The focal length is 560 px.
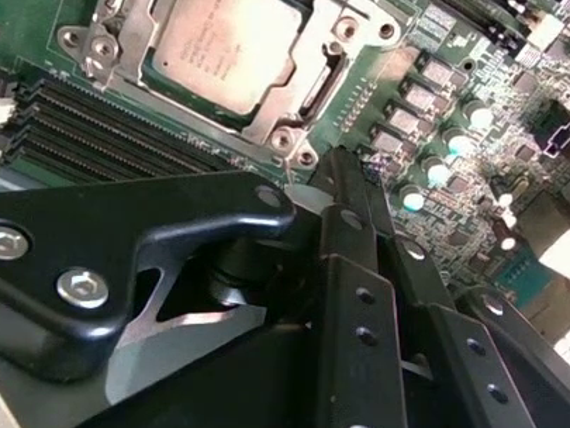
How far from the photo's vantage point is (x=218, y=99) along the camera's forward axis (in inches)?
7.77

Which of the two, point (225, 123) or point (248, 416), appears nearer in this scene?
point (248, 416)

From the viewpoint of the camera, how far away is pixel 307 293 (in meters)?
0.10

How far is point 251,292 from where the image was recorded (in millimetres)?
110

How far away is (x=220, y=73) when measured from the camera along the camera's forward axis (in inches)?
7.57

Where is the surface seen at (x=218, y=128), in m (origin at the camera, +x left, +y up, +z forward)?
(0.025, 0.032, 0.209)

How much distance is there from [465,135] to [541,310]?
0.08 meters

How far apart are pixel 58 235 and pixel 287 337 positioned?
3.6 centimetres

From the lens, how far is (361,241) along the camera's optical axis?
11.3 cm

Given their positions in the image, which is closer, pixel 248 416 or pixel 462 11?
pixel 248 416

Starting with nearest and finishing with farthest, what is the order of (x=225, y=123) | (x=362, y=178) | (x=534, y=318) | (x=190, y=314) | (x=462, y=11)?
(x=190, y=314), (x=362, y=178), (x=462, y=11), (x=225, y=123), (x=534, y=318)

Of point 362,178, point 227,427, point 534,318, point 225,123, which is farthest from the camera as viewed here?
point 534,318

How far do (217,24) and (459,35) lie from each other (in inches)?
3.24

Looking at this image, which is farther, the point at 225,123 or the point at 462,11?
the point at 225,123

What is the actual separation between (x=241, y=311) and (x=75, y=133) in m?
0.13

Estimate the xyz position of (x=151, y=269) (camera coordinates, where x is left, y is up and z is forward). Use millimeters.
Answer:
(23, -10, 98)

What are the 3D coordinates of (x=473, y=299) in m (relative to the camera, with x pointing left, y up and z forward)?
(-0.039, -0.018, 0.115)

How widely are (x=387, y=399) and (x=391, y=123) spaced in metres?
0.14

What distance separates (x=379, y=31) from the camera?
189mm

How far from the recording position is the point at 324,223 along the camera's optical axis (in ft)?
0.38

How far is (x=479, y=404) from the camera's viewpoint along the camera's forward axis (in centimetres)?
7.7

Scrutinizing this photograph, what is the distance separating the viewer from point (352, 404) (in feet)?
0.22

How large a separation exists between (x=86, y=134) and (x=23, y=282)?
0.15 metres
